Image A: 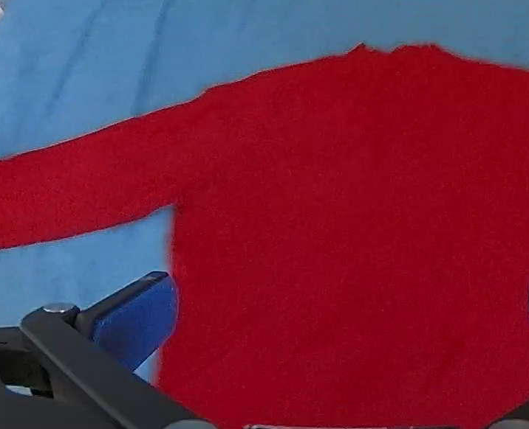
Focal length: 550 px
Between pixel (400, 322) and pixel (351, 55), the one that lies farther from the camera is pixel (351, 55).
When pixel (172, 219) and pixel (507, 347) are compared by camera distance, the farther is pixel (172, 219).
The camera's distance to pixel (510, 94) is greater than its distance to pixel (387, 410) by 122 mm.
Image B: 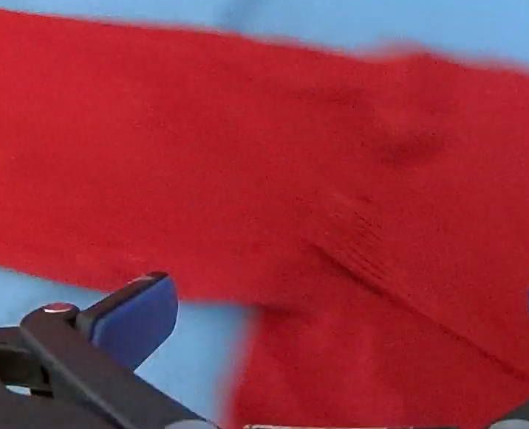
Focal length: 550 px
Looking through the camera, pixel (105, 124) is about 246 mm away.
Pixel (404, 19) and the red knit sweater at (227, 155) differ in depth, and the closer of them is the red knit sweater at (227, 155).
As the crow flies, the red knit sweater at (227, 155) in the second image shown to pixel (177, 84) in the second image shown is 46 mm.
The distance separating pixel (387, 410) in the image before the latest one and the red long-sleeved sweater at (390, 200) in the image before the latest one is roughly 209 mm.
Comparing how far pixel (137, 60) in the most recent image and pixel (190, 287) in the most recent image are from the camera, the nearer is pixel (190, 287) in the most recent image.
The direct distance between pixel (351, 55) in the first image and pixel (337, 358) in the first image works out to 360 mm.
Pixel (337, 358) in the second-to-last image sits 484 mm from the camera.
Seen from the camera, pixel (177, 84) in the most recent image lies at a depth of 260 mm.
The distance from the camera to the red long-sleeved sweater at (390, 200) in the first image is 546 mm.
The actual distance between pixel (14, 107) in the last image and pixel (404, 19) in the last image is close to 217 mm.
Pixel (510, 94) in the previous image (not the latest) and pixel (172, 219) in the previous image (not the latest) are 401 mm apart.
